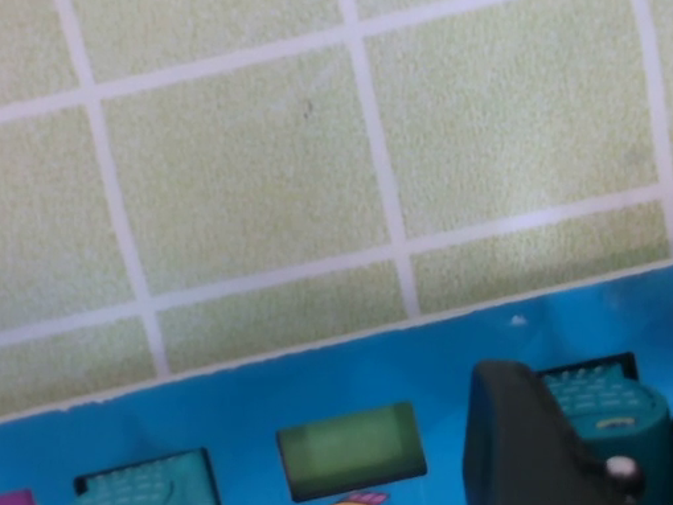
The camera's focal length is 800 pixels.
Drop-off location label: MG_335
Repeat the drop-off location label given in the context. MG_335
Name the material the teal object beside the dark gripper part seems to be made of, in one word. Plastic
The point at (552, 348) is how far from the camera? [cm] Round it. Roughly 14 centimeters.
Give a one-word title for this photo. Pegboard
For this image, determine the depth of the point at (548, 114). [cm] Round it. That's 14 centimeters.
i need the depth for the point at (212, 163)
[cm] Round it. It's 14 centimeters away.
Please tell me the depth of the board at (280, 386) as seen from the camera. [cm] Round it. Close to 14 centimeters.
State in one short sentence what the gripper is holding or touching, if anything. The gripper appears to be at a teal piece with a rounded top.
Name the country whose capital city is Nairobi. Kenya
